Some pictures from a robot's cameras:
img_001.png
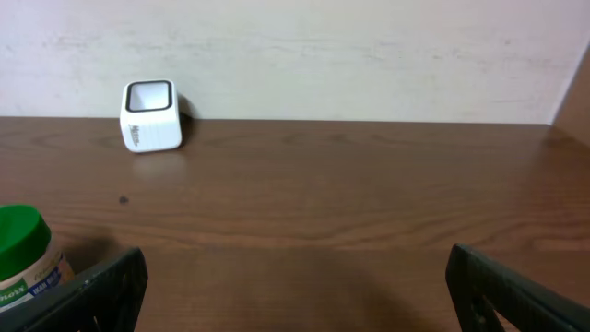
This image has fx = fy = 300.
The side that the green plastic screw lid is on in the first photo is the left.
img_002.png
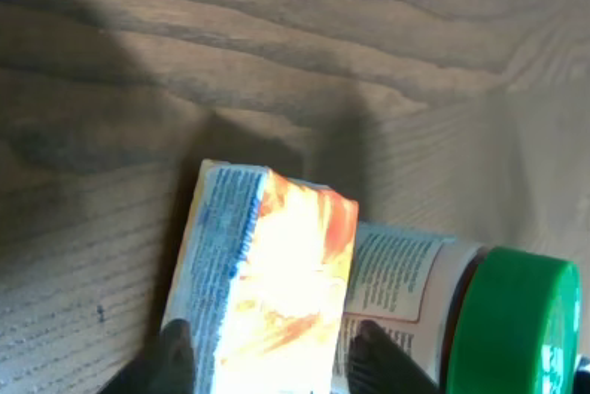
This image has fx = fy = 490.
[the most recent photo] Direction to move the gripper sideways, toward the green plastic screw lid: right.
